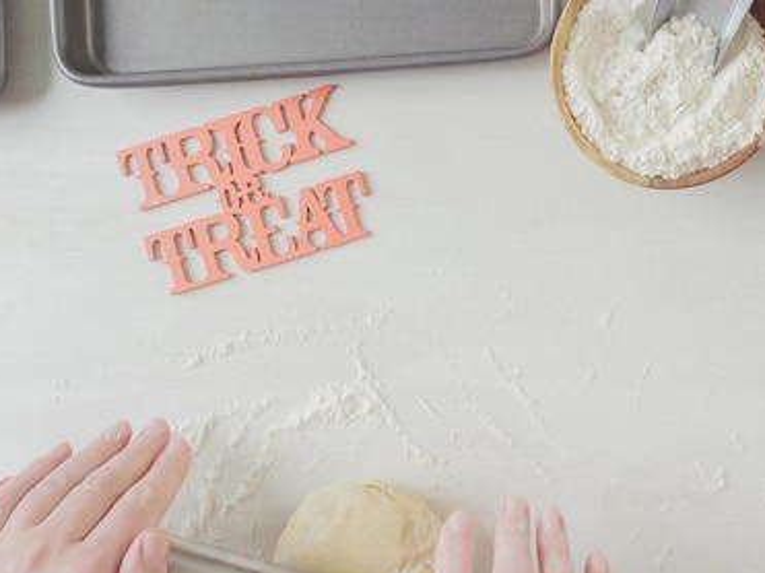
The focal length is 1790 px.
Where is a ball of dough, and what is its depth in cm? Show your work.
Pixel: (363, 541)
Opposite edges: (285, 528), (434, 551)
Size in the image = √((434 − 285)² + (551 − 528)²) = 151 px
True size ≈ 7.3 cm
Distance from the camera = focal length × true size / size in the image = 1790 × 7.3 / 151 = 86.5 cm
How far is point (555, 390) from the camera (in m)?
0.911
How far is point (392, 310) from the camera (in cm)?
91.9
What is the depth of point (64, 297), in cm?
92.7
